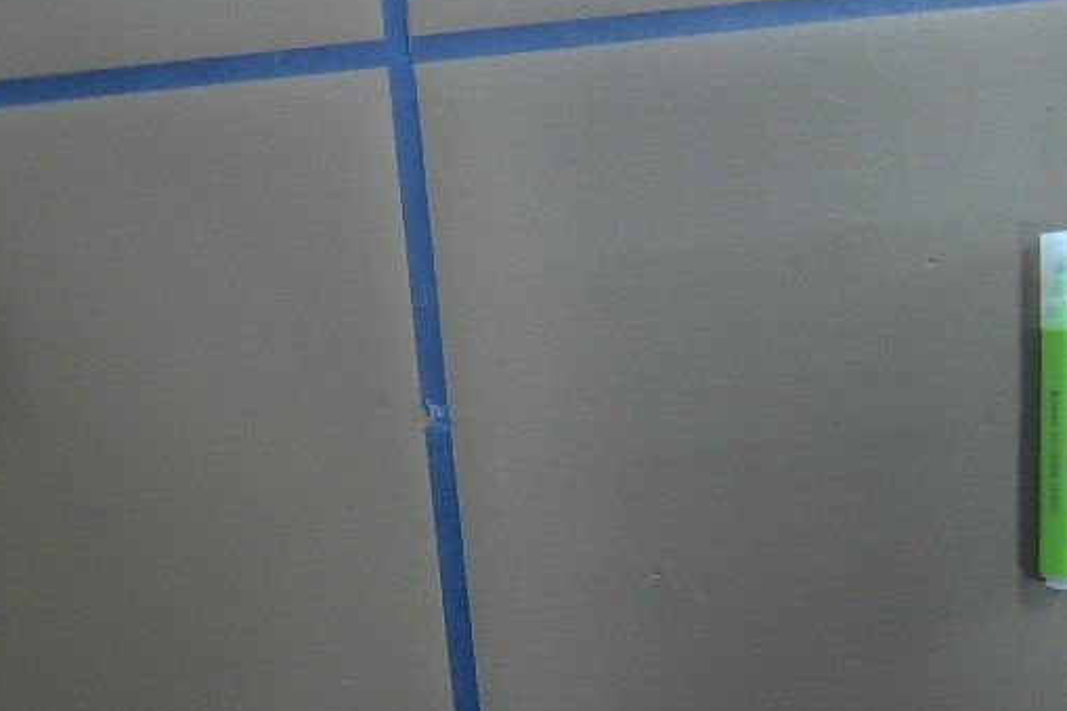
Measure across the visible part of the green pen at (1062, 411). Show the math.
True span ≈ 13.5 cm
Edge pixels: (1062, 231), (1062, 588)
Span in the image = 588 - 231 = 357 px
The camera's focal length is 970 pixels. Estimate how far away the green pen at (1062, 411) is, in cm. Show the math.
Distance = focal length * true span / span in the image = 970 * 13.5 / 357 = 36.7 cm
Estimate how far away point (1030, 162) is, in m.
0.36
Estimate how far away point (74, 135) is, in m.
0.36
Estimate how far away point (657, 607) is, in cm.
37.3
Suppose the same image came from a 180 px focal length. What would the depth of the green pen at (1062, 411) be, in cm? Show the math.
Distance = focal length * true span / span in the image = 180 * 13.5 / 357 = 6.8 cm
